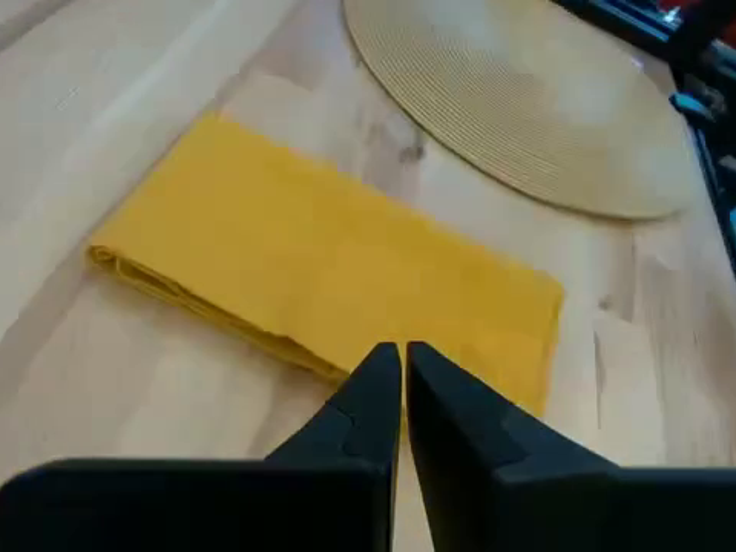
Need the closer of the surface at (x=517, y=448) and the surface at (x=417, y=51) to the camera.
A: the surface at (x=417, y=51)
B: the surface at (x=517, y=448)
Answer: B
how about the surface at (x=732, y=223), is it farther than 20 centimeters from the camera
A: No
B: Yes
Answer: B
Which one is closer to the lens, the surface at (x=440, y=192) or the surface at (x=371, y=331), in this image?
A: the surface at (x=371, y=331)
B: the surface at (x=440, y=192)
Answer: A
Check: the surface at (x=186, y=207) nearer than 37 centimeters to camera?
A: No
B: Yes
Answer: B
